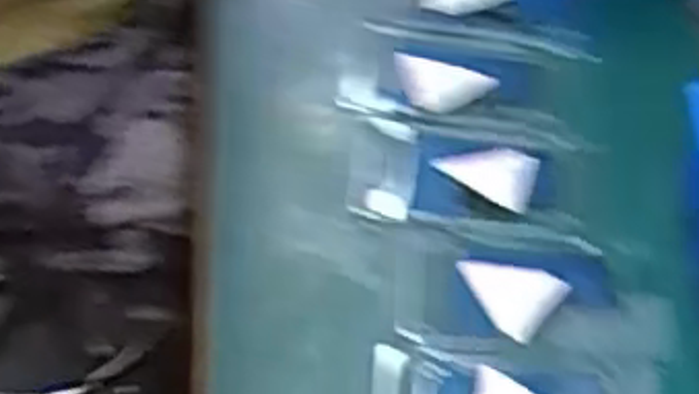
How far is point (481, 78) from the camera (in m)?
0.694
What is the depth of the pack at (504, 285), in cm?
59.9
